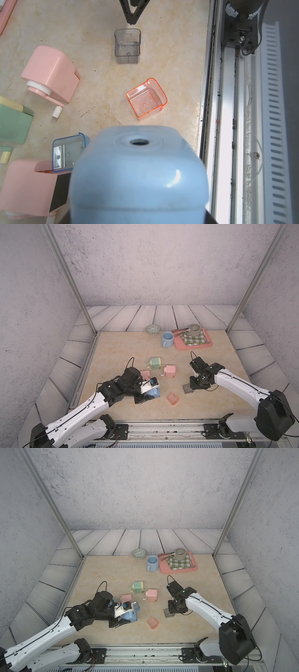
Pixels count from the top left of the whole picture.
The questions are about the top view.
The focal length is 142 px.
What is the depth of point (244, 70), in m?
0.28
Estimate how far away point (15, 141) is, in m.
0.24
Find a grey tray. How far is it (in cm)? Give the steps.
Position in the image: (127, 48)
Edges: (114, 46), (140, 46)
Span in the image = 140 - 114 = 26 px
Actual span ≈ 5.6 cm
Distance from the camera = focal length · actual span / span in the image = 142 · 5.6 / 26 = 30.6 cm
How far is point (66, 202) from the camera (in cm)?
22.1
